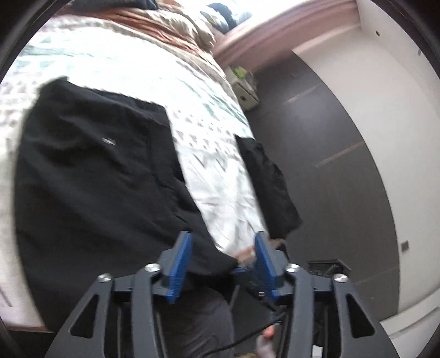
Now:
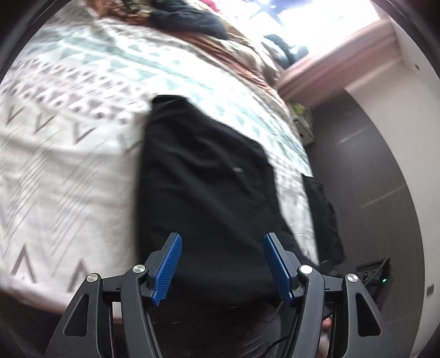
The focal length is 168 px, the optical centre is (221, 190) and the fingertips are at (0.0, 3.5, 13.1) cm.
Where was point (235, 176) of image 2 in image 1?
[103, 150]
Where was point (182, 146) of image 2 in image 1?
[45, 132]
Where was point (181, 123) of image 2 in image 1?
[49, 106]
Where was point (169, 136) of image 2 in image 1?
[35, 125]
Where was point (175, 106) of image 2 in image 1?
[50, 89]
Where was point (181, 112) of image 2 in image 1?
[53, 93]
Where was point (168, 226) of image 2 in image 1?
[25, 227]
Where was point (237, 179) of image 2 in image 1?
[106, 153]
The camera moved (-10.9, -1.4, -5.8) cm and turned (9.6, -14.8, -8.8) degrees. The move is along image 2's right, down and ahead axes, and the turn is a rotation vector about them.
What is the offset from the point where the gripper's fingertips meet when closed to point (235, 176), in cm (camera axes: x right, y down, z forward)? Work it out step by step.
Same point in image 1: (103, 150)
Lens distortion: too large to triangulate
Estimated depth ≈ 25.5 cm
Right of the camera = (x − centre x) × depth ÷ focal length = (235 − 221) × 25.5 ÷ 168 = 2.1 cm
Down from the camera = (y − centre y) × depth ÷ focal length = (176 − 190) × 25.5 ÷ 168 = -2.1 cm
From the fingertips = (right, down, depth) − fingertips = (2.1, -2.1, 25.5) − (0.0, 3.5, 13.1) = (2.1, -5.6, 12.4) cm
Between the fingers? no
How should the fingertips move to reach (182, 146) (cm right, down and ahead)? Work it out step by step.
Same point in image 1: (45, 132)
Lens distortion: too large to triangulate
Estimated depth ≈ 23.0 cm
Right of the camera ≈ -5.5 cm
Down from the camera ≈ -6.2 cm
From the fingertips = (right, down, depth) − fingertips = (-5.5, -6.2, 23.0) − (0.0, 3.5, 13.1) = (-5.5, -9.7, 9.9) cm
Between the fingers? no
